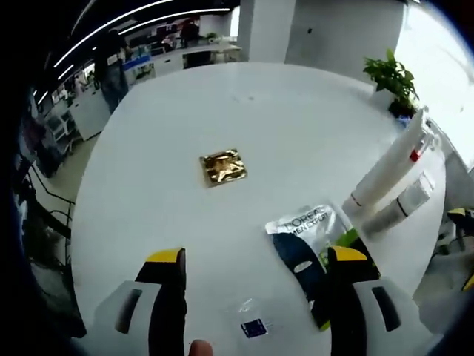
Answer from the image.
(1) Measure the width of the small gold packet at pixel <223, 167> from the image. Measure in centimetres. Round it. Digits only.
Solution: 6
